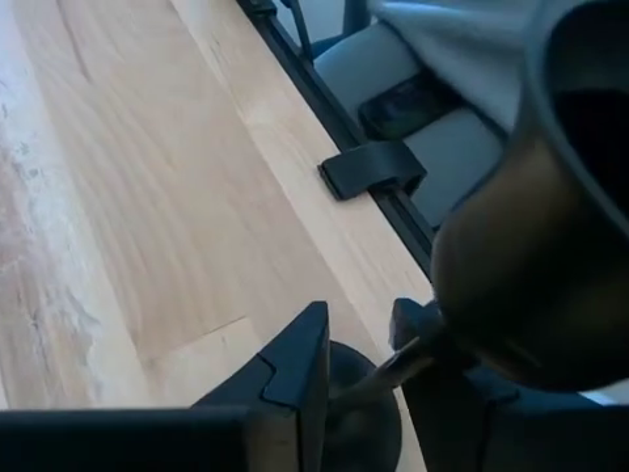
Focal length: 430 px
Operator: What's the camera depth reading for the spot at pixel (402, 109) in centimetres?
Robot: 59
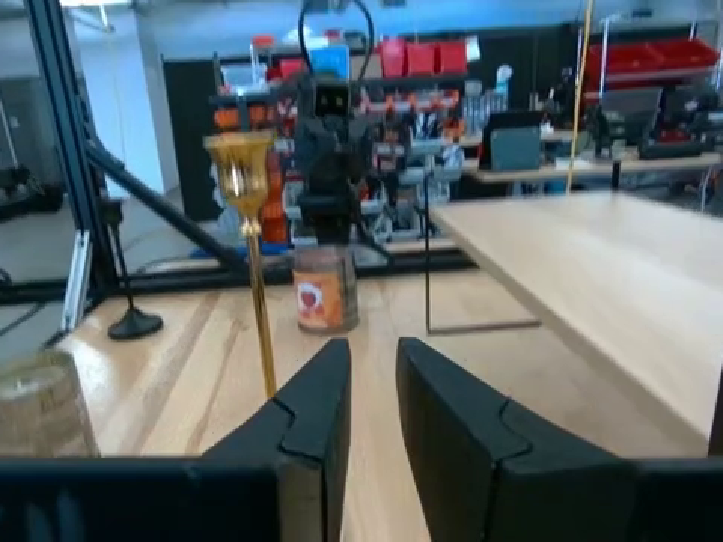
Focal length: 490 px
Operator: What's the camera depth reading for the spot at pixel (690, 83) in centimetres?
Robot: 380
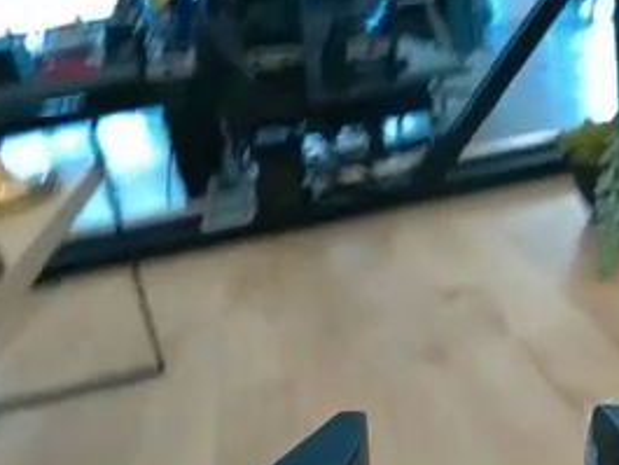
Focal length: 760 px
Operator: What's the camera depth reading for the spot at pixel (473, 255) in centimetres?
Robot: 61
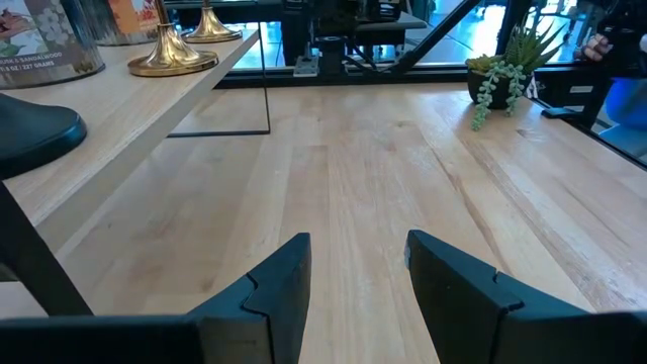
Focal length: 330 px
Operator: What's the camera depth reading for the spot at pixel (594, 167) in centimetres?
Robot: 40
